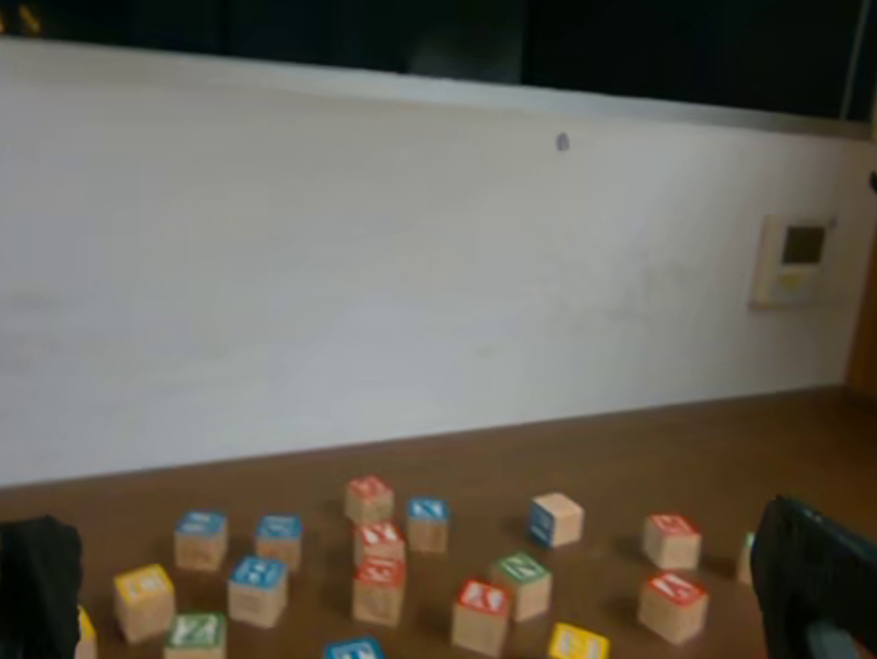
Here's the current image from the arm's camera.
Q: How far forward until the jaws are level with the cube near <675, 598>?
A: 23.2 cm
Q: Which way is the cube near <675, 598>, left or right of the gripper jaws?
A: Right
